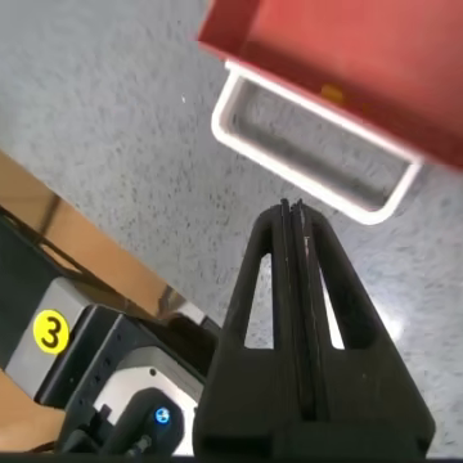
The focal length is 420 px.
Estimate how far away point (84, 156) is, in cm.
40.6
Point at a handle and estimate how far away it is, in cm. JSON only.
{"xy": [247, 147], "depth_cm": 30.2}
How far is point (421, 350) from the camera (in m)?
0.306
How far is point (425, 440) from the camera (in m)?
0.068
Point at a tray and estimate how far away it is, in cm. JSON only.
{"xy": [409, 70], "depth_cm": 29.2}
